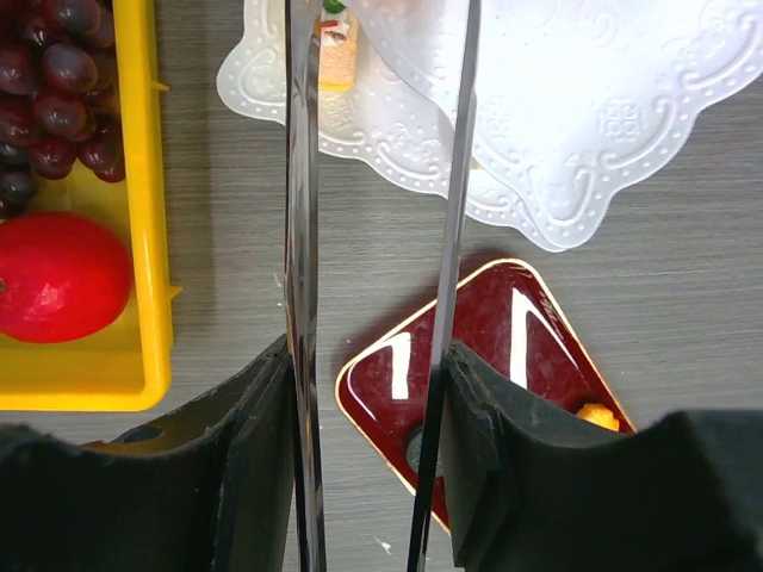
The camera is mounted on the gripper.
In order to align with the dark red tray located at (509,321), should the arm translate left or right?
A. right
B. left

A

